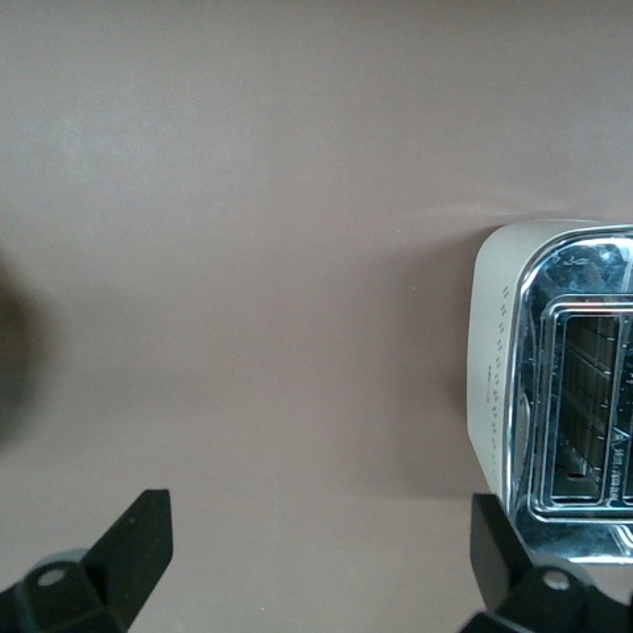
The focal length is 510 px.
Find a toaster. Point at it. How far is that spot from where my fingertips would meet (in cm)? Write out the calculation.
Where the fingertips would meet: pixel (325, 505), depth ≈ 16.4 cm
Toaster: pixel (603, 343), depth ≈ 35.7 cm
Ahead = object depth - fingertip depth = 35.7 - 16.4 = 19.3 cm
Right of the fingertips ≈ 18.2 cm
Down from the fingertips ≈ -4.3 cm
Distance = sqrt(ahead^2 + right^2 + down^2) = sqrt(19.3^2 + 18.2^2 + (-4.3)^2) = 26.9 cm
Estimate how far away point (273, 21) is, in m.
0.47
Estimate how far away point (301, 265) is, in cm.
51.3
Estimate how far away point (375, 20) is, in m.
0.46
